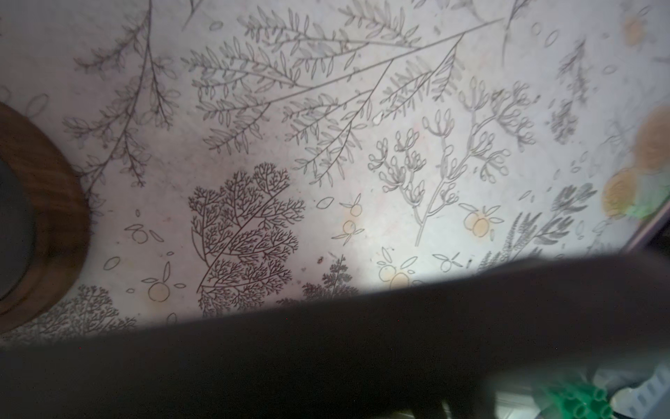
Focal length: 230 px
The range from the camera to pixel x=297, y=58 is 4.2 inches.
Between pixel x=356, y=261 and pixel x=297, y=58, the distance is 3.8 inches.
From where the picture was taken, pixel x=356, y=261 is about 5.0 inches away.
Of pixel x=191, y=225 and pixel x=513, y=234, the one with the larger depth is pixel x=513, y=234.
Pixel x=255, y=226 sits 4.5 inches from the camera.
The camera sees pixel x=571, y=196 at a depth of 5.8 inches.
